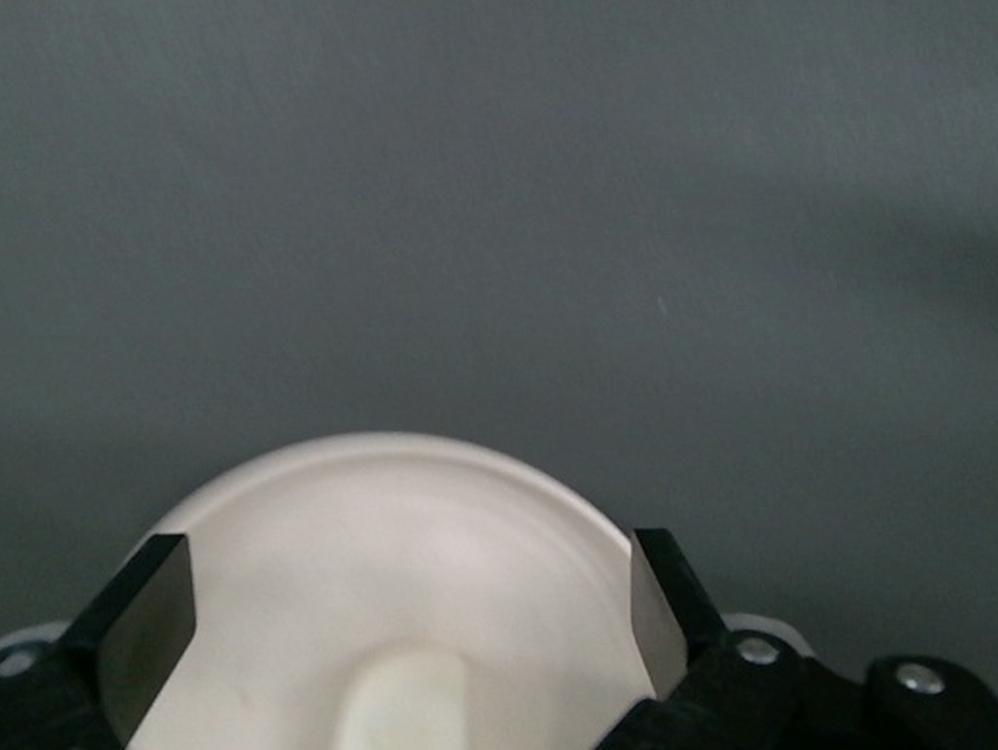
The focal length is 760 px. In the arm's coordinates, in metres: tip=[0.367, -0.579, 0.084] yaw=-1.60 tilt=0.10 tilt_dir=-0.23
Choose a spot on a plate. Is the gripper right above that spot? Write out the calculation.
Plate: pixel (379, 521)
Going straight down, the gripper lands at: (426, 489)
Gap right in the image ≈ -0.017 m
Gap up in the image ≈ -0.011 m
Image right, in the arm's axes = (cos(yaw), sin(yaw)) = (cos(-1.60), sin(-1.60)) = (-0.029, -1.000)
Image up, in the arm's axes = (-sin(yaw), cos(yaw)) = (1.000, -0.029)
Move = gap right × image right + gap up × image up = -0.017 × (-0.029, -1.000) + (-0.011) × (1.000, -0.029) = (-0.011, 0.017) m
New position = tip + move = (0.367, -0.579) + (-0.011, 0.017) = (0.356, -0.562) m
Length of the move = √((-0.011)² + 0.017²) = 0.02025 m
Lined up (within 0.02 m)? 0.02025 ≥ 0.02, so no
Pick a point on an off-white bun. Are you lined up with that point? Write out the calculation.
Off-white bun: pixel (418, 708)
Going straight down, the gripper lands at: (426, 489)
Gap right in the image ≈ -0.005 m
Gap up in the image ≈ -0.073 m
Image right, in the arm's axes = (cos(yaw), sin(yaw)) = (cos(-1.60), sin(-1.60)) = (-0.029, -1.000)
Image up, in the arm's axes = (-sin(yaw), cos(yaw)) = (1.000, -0.029)
Move = gap right × image right + gap up × image up = -0.005 × (-0.029, -1.000) + (-0.073) × (1.000, -0.029) = (-0.073, 0.007) m
New position = tip + move = (0.367, -0.579) + (-0.073, 0.007) = (0.294, -0.572) m
Length of the move = √((-0.073)² + 0.007²) = 0.073 m
Lined up (within 0.02 m)? 0.073 ≥ 0.02, so no
